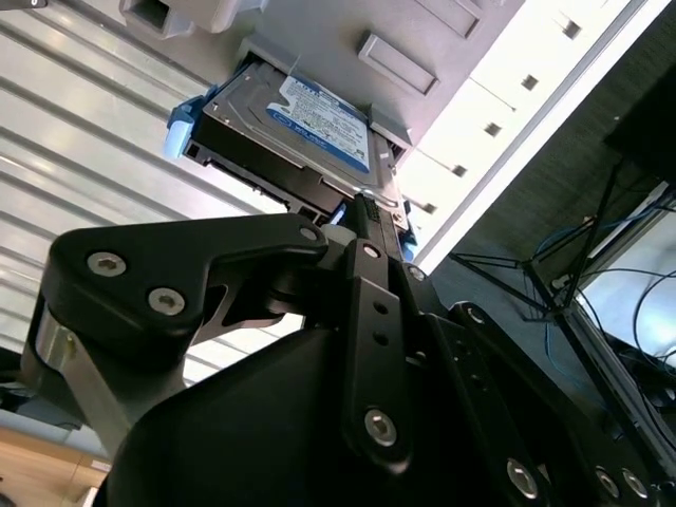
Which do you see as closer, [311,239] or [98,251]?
[98,251]

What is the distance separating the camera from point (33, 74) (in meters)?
0.303

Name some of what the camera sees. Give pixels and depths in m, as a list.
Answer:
- disk (307, 131): 0.205 m

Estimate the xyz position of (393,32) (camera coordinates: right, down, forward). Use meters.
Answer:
(0.038, -0.146, 0.277)

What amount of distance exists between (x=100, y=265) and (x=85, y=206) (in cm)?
33.7

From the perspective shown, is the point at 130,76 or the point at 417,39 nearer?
the point at 417,39

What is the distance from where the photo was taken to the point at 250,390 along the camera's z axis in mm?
68

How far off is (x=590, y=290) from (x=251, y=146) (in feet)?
4.451

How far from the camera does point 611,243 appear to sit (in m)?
1.163

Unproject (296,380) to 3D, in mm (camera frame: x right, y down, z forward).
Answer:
(-7, 23, 74)

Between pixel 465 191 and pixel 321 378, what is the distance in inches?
11.82

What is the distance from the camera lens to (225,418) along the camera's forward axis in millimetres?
62

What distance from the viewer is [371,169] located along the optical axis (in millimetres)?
215

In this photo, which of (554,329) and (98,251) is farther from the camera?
(554,329)

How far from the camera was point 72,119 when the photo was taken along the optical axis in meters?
0.320

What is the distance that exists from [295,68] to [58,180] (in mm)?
225

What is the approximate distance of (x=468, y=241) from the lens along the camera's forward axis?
1338 millimetres

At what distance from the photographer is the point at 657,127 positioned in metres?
1.054
